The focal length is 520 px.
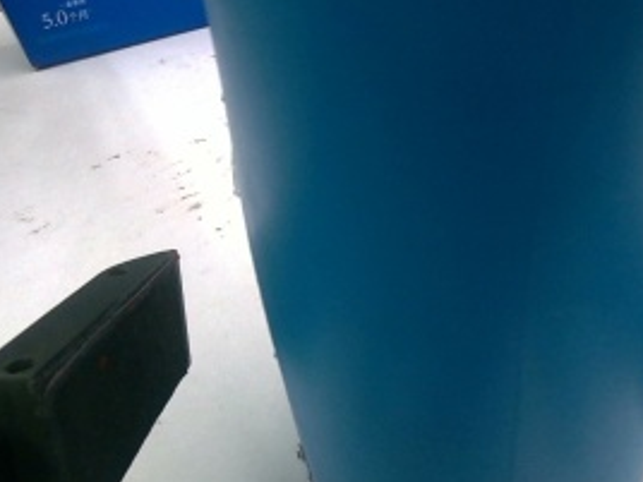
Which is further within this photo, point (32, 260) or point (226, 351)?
point (32, 260)

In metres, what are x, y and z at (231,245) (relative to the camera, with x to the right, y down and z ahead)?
(-0.039, 0.002, 0.238)

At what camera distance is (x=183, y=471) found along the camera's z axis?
16.0 cm

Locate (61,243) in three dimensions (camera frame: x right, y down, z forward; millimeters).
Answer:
(-126, 1, 268)

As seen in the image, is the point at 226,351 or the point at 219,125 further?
the point at 219,125

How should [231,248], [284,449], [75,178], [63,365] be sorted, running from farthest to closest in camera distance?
[75,178]
[231,248]
[284,449]
[63,365]

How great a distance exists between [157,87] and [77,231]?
0.17 m

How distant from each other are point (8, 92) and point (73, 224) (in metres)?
0.24

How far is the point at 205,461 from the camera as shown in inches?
6.36

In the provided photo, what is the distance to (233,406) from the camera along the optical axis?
174mm

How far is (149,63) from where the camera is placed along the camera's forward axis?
0.44 m

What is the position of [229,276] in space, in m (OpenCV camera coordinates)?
(-0.038, 0.015, 0.223)

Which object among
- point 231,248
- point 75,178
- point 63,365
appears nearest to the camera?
point 63,365

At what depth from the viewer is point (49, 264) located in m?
0.26

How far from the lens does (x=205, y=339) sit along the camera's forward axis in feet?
0.65

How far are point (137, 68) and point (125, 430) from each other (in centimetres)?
41.5

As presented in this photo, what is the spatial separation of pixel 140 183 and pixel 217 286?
0.11 metres

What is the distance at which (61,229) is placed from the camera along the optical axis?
0.28m

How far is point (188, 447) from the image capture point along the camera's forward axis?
16.6cm

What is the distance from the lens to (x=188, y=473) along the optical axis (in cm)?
16.0

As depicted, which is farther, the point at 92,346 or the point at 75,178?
the point at 75,178

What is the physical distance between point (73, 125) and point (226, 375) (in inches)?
10.52
